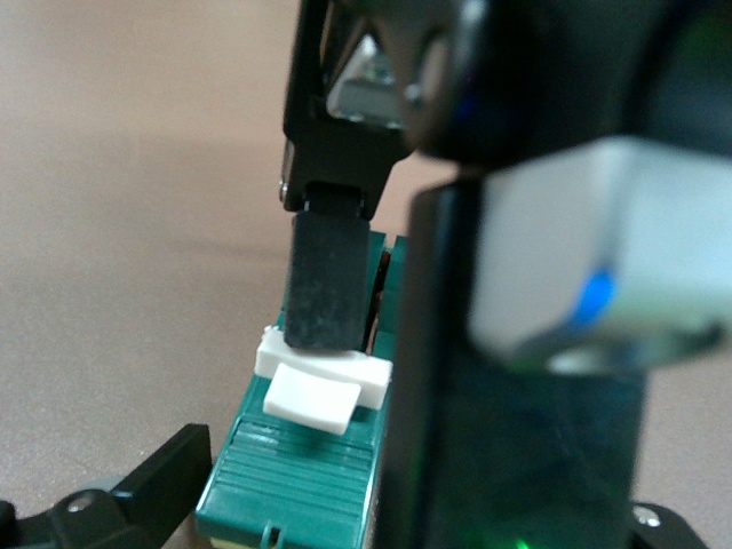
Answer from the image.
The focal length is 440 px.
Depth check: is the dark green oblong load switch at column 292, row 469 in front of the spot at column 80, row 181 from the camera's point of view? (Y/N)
Y
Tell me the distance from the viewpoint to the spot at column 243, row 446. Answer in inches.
roughly 4.7 in
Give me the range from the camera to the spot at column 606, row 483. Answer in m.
roughly 0.068 m
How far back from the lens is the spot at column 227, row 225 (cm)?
roughly 23.0 cm
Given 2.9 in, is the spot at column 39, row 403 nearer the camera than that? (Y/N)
N
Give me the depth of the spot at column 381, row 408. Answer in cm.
roughly 13.0 cm
